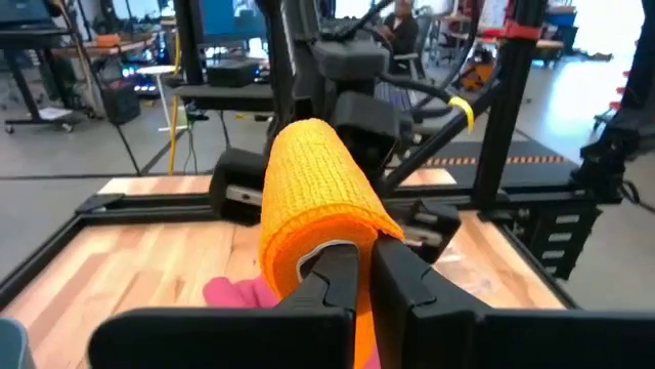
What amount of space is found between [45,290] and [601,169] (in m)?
0.93

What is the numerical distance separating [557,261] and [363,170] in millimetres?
639

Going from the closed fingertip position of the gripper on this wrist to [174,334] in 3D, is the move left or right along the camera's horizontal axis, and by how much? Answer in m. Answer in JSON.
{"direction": "left", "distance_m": 0.026}

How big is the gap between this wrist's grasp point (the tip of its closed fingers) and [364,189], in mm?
19

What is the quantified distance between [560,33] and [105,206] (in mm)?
5825

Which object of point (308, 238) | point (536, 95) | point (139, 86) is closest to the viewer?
point (308, 238)

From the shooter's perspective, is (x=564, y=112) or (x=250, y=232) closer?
(x=250, y=232)

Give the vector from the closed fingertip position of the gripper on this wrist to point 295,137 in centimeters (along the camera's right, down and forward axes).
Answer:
(-2.6, -4.2, 4.2)

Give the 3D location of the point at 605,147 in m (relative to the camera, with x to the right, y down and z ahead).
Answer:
(0.502, -0.074, 0.598)

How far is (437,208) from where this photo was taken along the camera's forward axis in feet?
0.82

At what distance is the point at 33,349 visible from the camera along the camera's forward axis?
1.228ft

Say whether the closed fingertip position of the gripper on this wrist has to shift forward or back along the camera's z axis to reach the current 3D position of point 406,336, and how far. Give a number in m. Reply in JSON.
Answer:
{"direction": "back", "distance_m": 0.047}

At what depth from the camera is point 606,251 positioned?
181.4 centimetres

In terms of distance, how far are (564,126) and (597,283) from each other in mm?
2427

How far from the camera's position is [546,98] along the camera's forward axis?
14.360 ft

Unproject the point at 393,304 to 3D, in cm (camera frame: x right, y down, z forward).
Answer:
(1.3, 2.4, 6.9)

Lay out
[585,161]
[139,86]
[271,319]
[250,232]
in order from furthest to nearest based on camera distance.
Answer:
[139,86]
[585,161]
[250,232]
[271,319]

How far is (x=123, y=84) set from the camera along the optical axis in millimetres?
3626

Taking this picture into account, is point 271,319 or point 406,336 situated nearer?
point 271,319

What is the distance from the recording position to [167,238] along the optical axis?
55.5 centimetres

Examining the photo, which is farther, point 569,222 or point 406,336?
point 569,222

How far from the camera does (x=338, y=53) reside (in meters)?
0.26

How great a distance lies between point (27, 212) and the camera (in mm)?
2178

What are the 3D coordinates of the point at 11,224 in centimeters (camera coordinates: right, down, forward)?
(-200.0, 23.4, 206.0)

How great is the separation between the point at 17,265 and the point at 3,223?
228.2cm

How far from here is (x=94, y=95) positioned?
367.4 cm

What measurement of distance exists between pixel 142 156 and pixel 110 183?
8.583 feet
